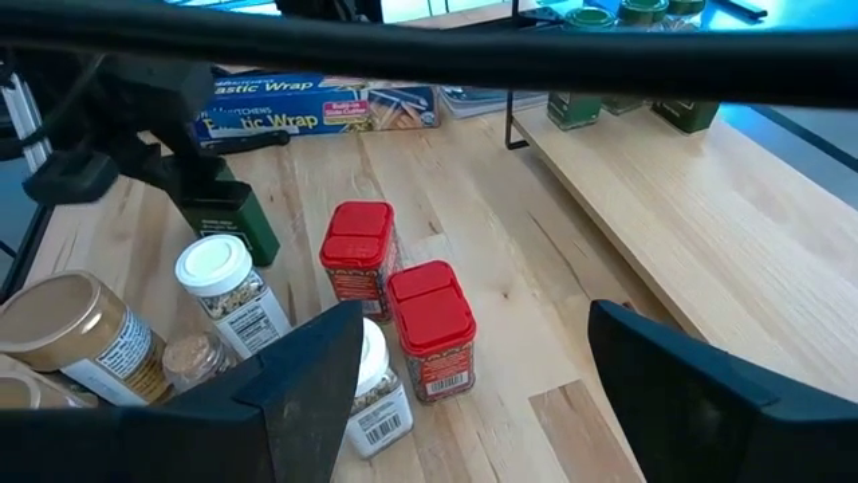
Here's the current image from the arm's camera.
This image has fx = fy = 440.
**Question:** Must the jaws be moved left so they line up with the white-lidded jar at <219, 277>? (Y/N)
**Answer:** Y

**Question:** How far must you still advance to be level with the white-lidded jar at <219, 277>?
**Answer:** 15.1 cm in the pointing direction.

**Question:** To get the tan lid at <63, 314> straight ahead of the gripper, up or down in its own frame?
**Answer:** The gripper should go down.

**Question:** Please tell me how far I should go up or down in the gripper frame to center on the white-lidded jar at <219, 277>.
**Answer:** Go 5.9 cm down.

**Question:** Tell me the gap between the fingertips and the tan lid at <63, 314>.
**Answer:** 27.3 cm.

